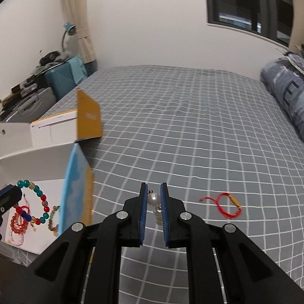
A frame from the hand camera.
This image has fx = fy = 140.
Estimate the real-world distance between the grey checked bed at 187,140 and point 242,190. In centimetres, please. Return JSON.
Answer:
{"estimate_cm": 23.4}
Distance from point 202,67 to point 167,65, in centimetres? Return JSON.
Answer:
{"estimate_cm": 28.1}
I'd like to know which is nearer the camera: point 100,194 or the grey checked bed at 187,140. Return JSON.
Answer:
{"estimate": "point 100,194"}
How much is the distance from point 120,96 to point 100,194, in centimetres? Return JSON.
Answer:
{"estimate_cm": 59.0}
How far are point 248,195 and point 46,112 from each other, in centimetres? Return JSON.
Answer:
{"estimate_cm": 117.3}
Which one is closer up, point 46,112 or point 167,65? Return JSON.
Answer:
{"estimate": "point 46,112"}
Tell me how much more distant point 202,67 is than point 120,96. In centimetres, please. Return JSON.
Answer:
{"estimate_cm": 17.0}
